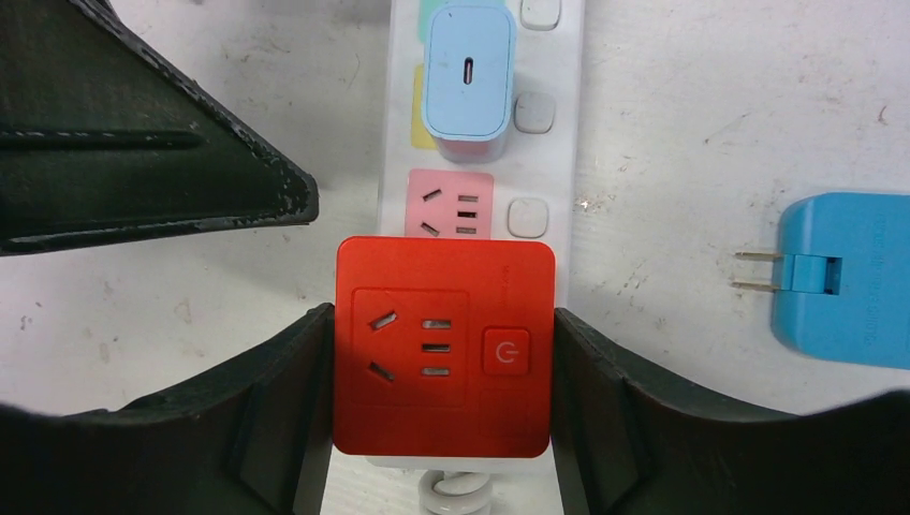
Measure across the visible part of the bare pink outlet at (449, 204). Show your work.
Physical size ≈ 3.3 cm
Edge pixels: (407, 202), (492, 206)
Apparent size = √((492 − 407)² + (206 − 202)²) = 85 px
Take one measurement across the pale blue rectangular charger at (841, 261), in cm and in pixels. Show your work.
Physical size ≈ 6.4 cm
Edge pixels: (841, 193), (841, 361)
Apparent size = 361 − 193 = 168 px
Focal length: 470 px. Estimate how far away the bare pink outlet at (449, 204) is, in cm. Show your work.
Distance = focal length × physical size ÷ apparent size = 470 × 3.3 ÷ 85 = 18.2 cm
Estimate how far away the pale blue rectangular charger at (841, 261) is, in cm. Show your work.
Distance = focal length × physical size ÷ apparent size = 470 × 6.4 ÷ 168 = 17.9 cm
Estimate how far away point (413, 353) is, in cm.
12.3
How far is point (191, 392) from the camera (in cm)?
7.8
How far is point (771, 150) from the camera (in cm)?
19.5
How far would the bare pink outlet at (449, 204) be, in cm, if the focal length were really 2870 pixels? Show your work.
Distance = focal length × physical size ÷ apparent size = 2870 × 3.3 ÷ 85 = 111.4 cm
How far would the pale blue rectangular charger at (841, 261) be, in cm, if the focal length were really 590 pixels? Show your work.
Distance = focal length × physical size ÷ apparent size = 590 × 6.4 ÷ 168 = 22.5 cm
